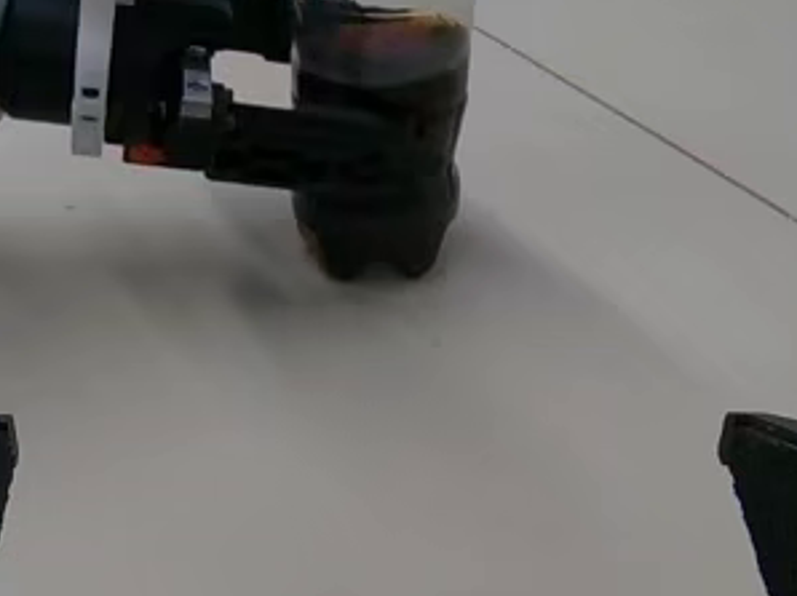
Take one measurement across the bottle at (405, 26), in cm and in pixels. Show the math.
Physical size ≈ 5.4 cm
Opposite edges: (295, 26), (469, 26)
Size in pixels = 469 - 295 = 174 px
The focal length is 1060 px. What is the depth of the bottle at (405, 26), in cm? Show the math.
Distance from the camera = focal length · physical size / size in pixels = 1060 · 5.4 / 174 = 32.9 cm
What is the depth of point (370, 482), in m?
0.290
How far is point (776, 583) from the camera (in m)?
0.094
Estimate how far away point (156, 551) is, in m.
0.273
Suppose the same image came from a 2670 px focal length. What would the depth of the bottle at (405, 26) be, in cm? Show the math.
Distance from the camera = focal length · physical size / size in pixels = 2670 · 5.4 / 174 = 82.9 cm
